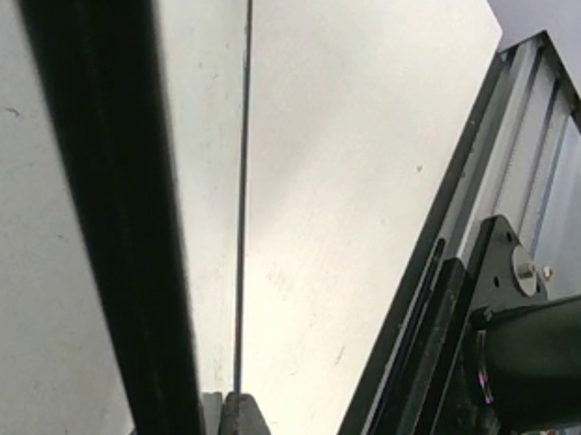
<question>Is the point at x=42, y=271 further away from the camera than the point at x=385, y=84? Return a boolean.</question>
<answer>false</answer>
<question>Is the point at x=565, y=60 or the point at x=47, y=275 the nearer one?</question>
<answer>the point at x=47, y=275</answer>
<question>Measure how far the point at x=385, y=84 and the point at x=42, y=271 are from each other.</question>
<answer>about 24.0 centimetres</answer>
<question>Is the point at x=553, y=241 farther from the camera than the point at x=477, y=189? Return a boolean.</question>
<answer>true</answer>
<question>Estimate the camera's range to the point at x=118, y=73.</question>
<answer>about 4.7 centimetres</answer>
